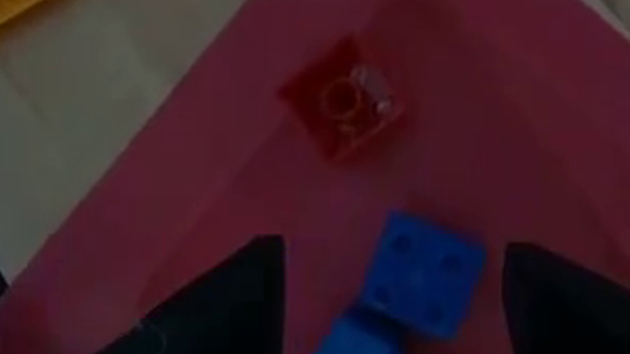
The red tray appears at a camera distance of 228 mm.
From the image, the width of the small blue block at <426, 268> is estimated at 33 mm.
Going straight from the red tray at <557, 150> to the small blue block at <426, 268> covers 60 mm.
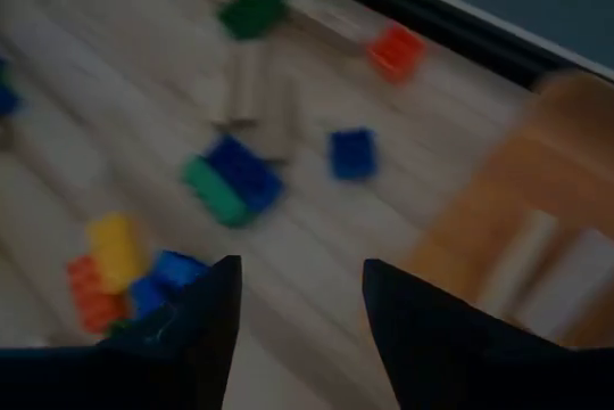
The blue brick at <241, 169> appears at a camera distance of 289 mm.
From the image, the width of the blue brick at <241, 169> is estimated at 30 mm.
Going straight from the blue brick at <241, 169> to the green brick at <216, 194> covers 28 mm.
